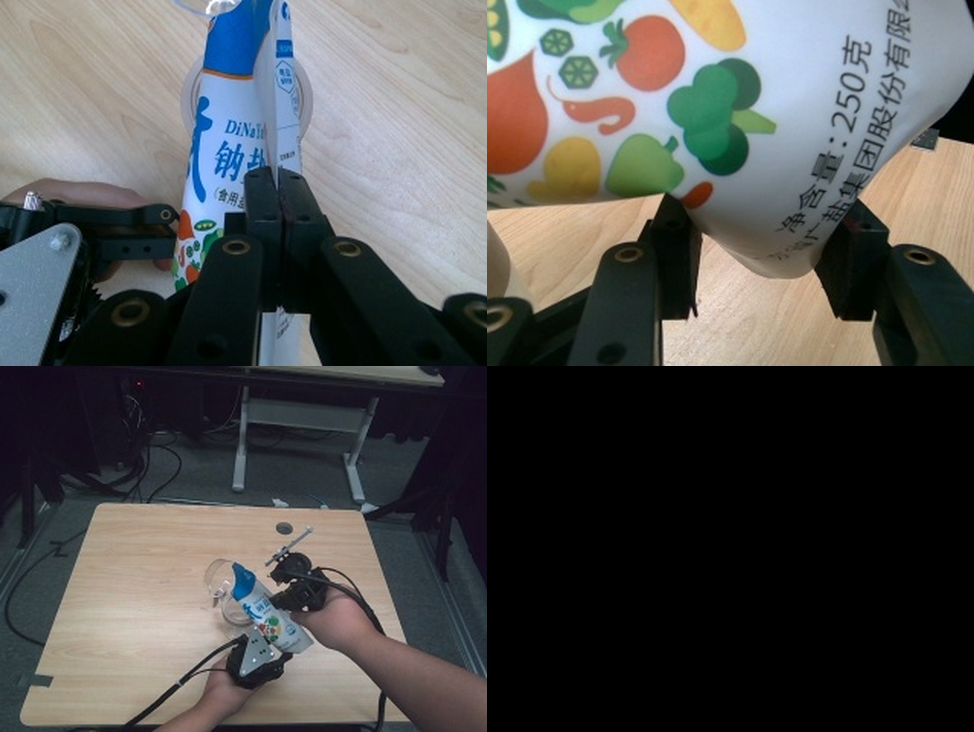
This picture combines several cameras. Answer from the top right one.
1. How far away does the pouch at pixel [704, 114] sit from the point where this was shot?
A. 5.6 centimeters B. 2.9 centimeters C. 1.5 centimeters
A.
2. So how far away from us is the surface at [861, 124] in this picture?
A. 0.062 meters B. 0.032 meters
A.
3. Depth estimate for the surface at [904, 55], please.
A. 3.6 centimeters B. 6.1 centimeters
B.
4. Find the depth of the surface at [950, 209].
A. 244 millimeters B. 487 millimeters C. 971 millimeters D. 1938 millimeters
A.
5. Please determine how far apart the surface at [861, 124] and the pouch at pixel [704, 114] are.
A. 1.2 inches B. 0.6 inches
A.
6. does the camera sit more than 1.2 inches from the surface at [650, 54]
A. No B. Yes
B.
